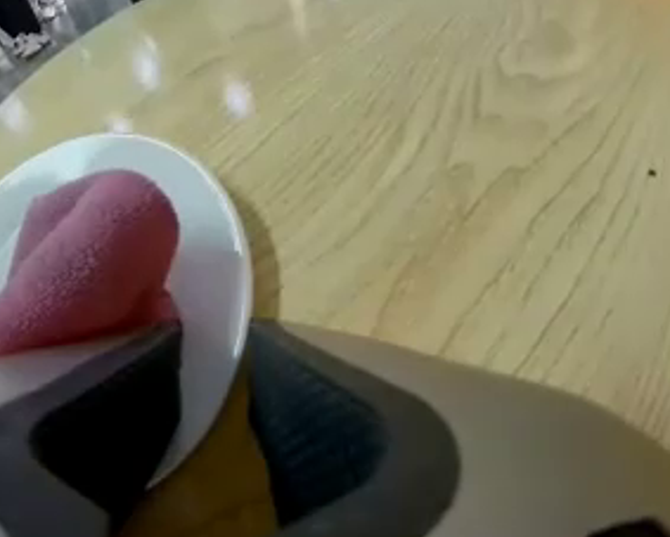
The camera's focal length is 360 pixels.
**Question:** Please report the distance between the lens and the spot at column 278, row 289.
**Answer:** Approx. 12.8 cm

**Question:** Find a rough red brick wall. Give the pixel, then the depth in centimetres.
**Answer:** No rough red brick wall in view

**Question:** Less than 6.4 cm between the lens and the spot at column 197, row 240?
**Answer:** No

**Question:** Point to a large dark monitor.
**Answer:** No large dark monitor in view

